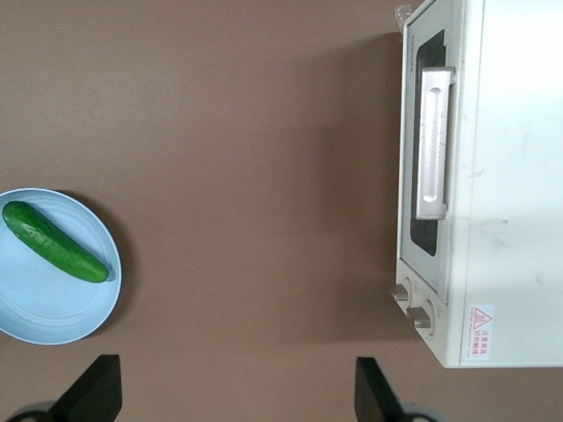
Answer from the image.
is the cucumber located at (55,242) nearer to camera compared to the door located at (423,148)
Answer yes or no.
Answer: No
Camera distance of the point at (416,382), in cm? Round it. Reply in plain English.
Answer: From the viewpoint of this photo, the point at (416,382) is 59 centimetres away.
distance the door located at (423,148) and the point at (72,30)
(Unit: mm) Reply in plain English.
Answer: The distance of the door located at (423,148) from the point at (72,30) is about 457 millimetres.
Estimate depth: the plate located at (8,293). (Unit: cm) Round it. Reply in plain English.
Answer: The estimated depth of the plate located at (8,293) from the camera is 55 centimetres.
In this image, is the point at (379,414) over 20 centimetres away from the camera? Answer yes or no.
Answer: No
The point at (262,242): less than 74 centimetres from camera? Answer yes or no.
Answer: Yes
